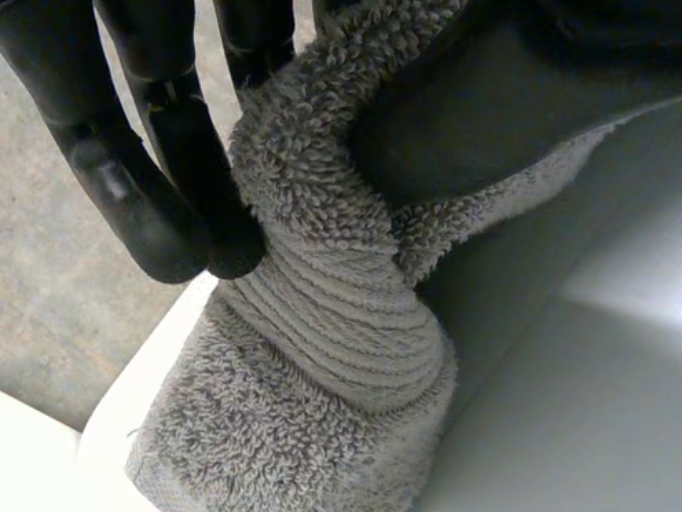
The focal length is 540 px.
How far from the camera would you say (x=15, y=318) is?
62.3 cm

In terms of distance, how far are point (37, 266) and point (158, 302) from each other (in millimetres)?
145

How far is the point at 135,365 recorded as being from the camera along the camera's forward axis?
0.636 meters

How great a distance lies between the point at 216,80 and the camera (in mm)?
659

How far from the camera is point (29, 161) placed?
23.72 inches

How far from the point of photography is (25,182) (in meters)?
0.604

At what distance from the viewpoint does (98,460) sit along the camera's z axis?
509mm

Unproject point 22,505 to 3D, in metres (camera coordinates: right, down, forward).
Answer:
(-0.291, 0.228, 0.470)

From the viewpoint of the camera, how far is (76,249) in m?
0.634

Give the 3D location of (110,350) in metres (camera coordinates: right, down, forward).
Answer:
(-0.291, 0.119, 0.667)

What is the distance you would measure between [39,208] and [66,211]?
2.9 cm

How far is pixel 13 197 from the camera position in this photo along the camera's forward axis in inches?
23.71

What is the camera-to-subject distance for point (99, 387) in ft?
2.197

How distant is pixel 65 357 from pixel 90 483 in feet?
0.715

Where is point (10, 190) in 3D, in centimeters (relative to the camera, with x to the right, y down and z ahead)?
(-37.5, -7.4, 60.0)
